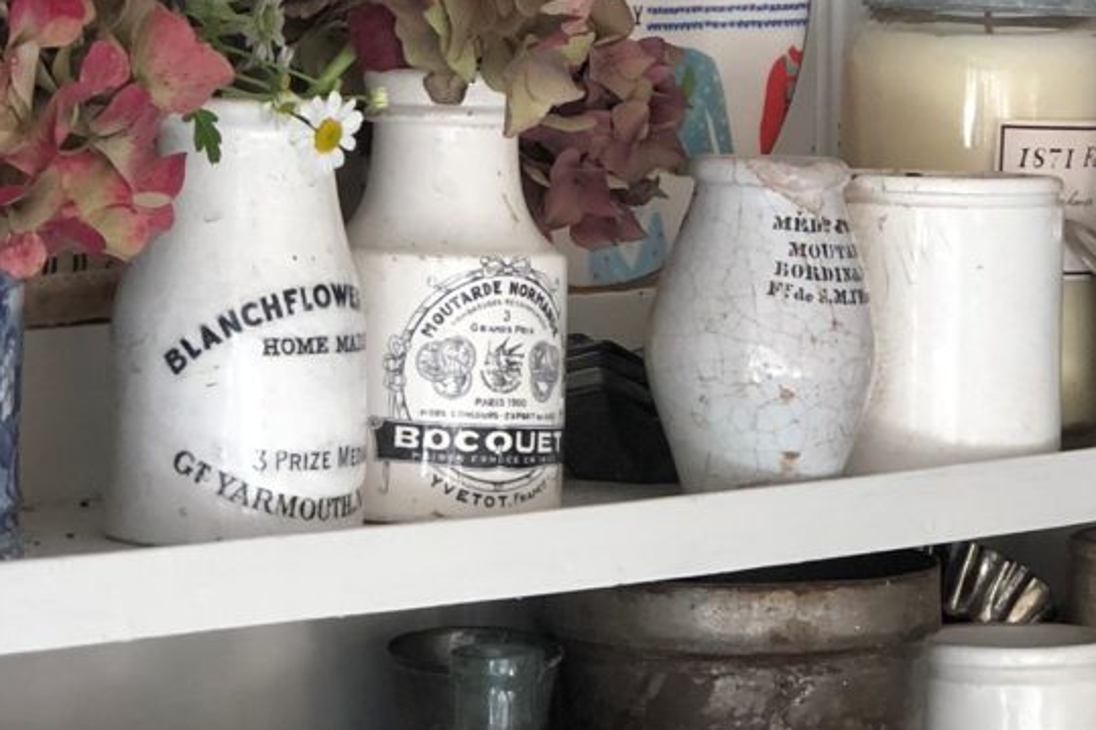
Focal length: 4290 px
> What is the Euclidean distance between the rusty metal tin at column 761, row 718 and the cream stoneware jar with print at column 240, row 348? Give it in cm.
Approximately 23.8 cm.
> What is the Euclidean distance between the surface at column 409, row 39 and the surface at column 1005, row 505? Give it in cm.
Approximately 27.3 cm.
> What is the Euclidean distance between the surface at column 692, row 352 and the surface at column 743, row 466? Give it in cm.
Approximately 4.1 cm.
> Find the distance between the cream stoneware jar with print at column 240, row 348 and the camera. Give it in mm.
Close to 1300 mm.
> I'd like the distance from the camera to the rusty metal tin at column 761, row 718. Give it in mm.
Somewhere near 1414 mm.
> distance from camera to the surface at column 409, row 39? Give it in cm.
Around 134.2 cm.
